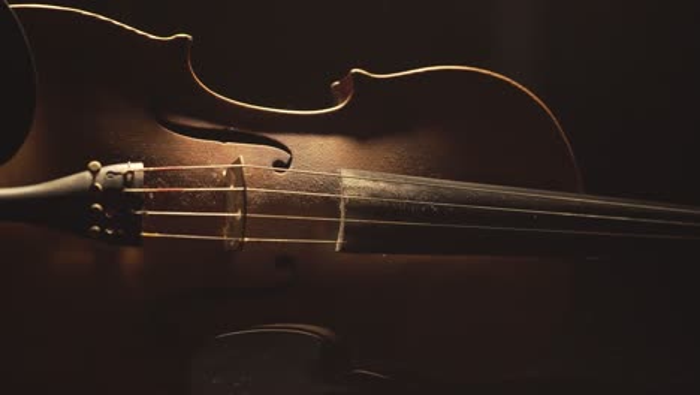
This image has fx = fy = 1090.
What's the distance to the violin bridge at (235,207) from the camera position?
Estimated at 49.3 centimetres.
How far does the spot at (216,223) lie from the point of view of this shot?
Somewhere near 49.4 centimetres.
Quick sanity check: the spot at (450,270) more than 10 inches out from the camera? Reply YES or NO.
YES.
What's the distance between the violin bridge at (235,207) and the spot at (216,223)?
They're about 1.2 centimetres apart.
